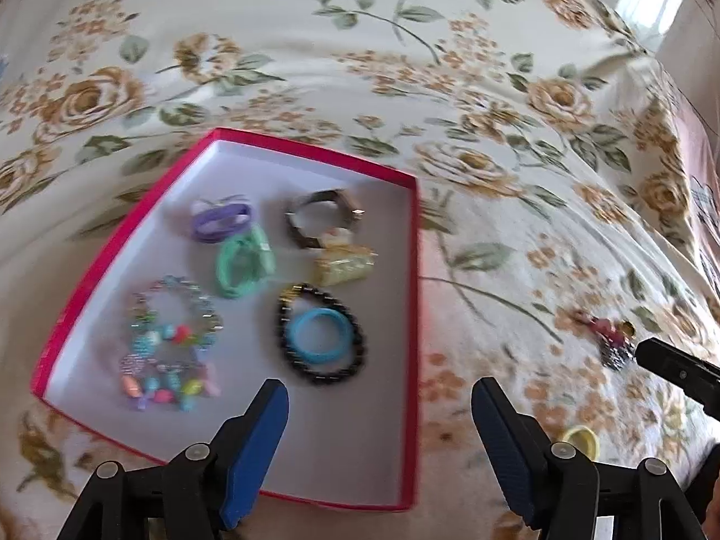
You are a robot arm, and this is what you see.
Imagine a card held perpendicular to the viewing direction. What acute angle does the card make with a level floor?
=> 41 deg
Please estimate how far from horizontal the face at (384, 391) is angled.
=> 3 deg
